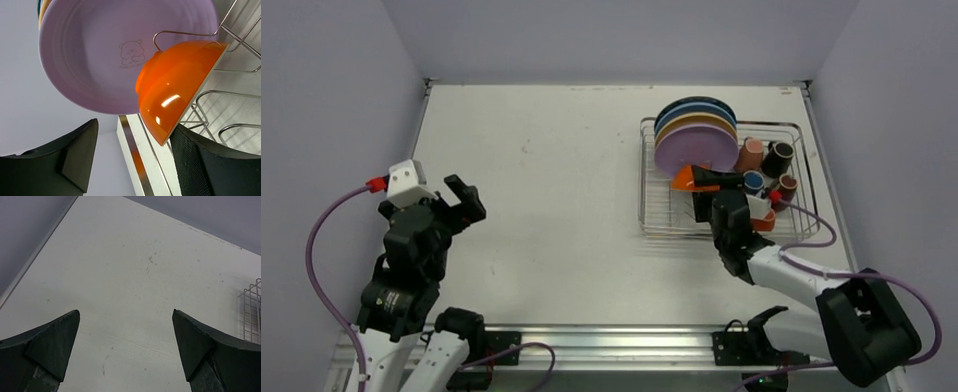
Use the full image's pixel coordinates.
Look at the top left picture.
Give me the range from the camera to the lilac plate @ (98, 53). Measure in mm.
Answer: 182 mm.
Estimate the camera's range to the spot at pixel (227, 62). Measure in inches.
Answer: 7.6 in.
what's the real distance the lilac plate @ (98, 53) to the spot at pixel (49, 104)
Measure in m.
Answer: 0.598 m.
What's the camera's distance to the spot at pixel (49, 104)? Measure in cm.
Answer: 68.1 cm.
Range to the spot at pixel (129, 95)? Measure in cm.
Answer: 23.4 cm.
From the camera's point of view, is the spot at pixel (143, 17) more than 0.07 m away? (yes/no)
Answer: Yes.
